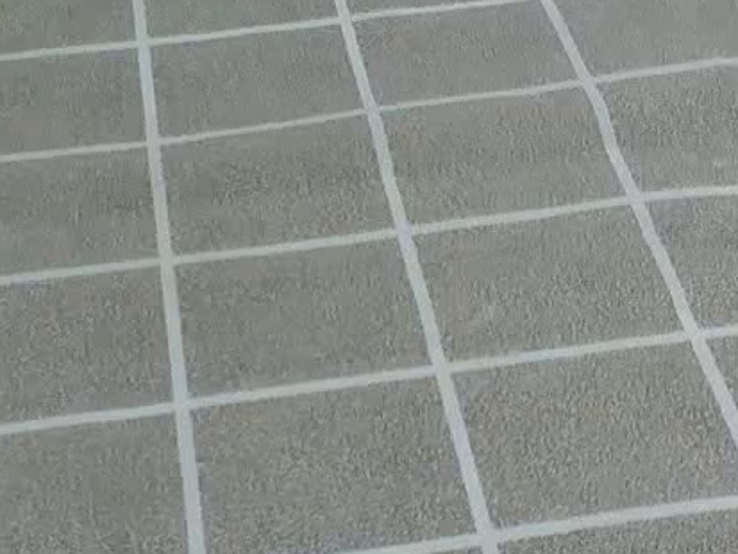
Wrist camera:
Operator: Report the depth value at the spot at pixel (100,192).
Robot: 0.34 m
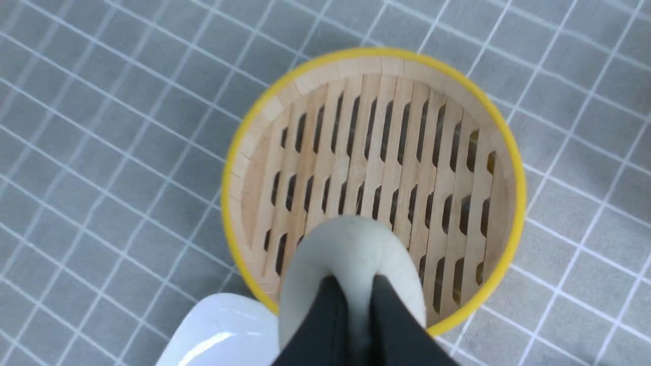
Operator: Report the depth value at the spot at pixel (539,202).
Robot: 0.37 m
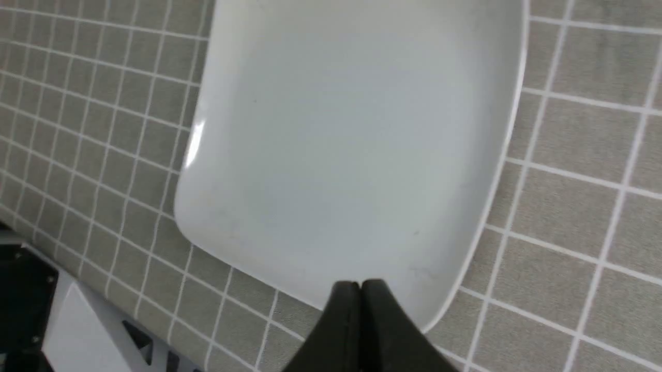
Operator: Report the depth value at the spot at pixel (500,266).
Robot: 0.27 m
